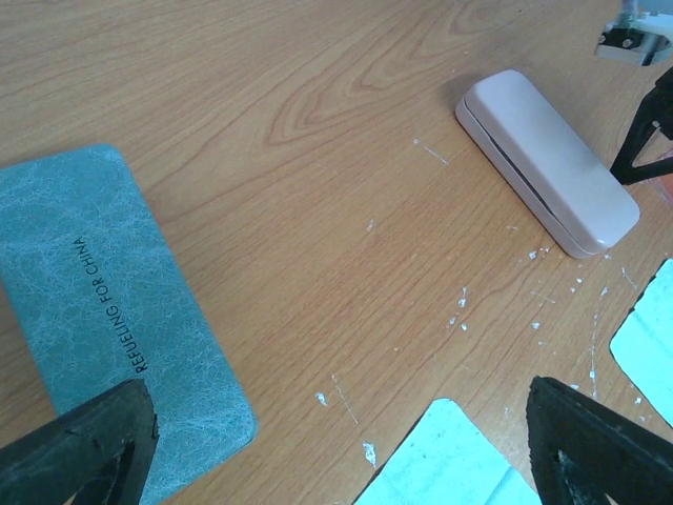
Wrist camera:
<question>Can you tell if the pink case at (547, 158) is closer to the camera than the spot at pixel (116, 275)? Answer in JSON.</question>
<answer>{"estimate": false}</answer>
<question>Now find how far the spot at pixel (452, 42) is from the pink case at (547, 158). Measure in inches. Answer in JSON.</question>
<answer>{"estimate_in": 6.1}</answer>
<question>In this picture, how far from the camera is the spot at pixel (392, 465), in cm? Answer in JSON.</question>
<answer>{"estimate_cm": 21.8}</answer>
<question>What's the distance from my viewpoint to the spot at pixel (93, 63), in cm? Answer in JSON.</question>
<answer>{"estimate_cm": 25.7}</answer>
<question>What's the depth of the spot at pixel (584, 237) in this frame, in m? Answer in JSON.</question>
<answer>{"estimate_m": 0.305}</answer>
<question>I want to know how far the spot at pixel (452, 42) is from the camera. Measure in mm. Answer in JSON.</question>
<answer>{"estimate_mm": 387}</answer>
